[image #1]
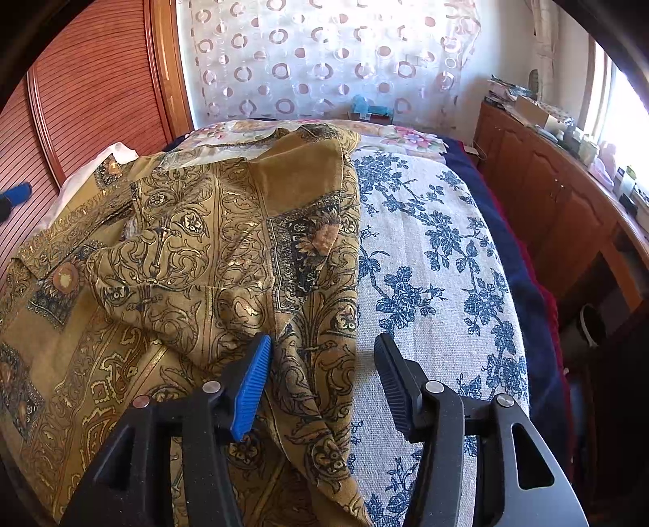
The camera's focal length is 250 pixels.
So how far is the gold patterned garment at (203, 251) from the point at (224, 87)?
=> 2.167 m
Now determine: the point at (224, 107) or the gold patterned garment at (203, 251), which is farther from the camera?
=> the point at (224, 107)
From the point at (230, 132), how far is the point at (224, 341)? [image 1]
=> 1.306 m
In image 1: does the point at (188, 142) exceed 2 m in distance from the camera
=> no
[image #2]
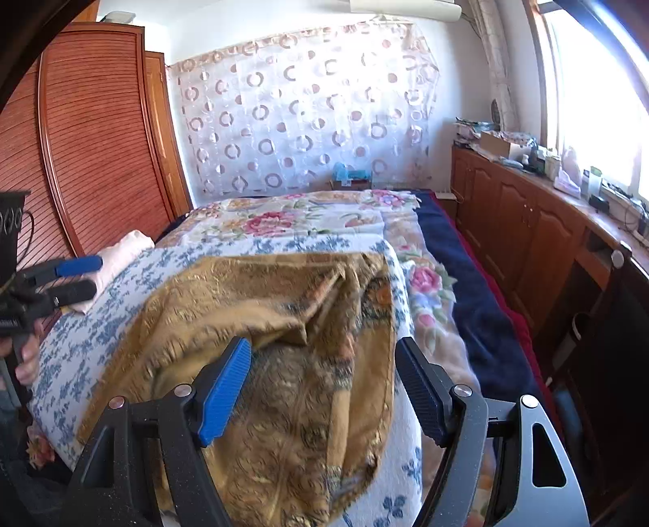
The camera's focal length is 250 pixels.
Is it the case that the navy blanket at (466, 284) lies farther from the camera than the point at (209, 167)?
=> no
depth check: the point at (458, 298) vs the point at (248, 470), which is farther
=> the point at (458, 298)
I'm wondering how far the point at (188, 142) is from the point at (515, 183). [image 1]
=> 1.806 m
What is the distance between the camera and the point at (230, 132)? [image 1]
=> 1.079 m
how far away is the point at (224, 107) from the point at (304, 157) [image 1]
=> 2.124 m
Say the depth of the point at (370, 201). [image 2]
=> 1.256 m
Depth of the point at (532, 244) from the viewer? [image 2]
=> 0.930 m
